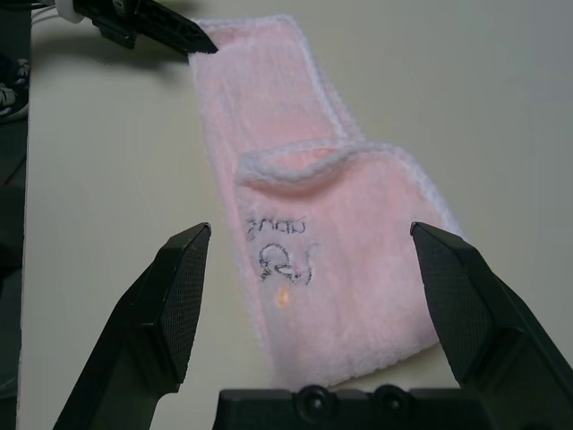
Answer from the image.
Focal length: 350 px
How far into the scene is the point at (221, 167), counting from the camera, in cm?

The point at (221, 167) sits about 29.0 cm away.

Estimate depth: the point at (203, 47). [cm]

I'd estimate 33.6 cm.

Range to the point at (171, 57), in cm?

Estimated at 34.9 cm.

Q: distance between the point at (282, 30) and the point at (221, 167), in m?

That's roughly 0.168 m.

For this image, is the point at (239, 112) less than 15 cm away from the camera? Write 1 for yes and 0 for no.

0

